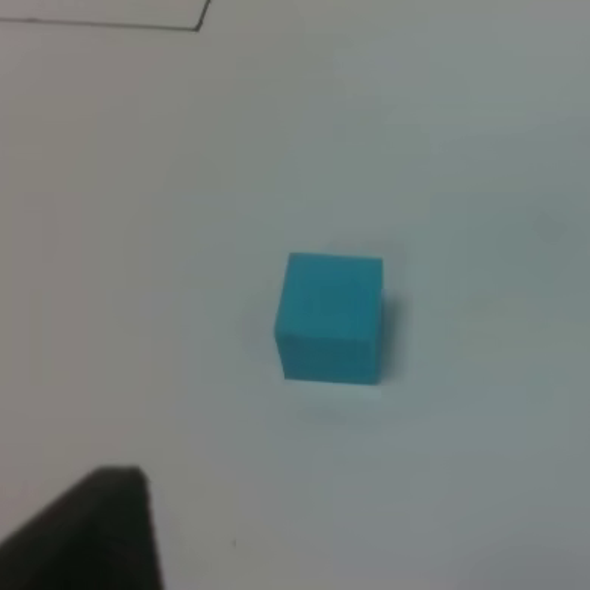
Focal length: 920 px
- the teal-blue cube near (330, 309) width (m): 0.04
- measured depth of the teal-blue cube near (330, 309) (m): 0.38
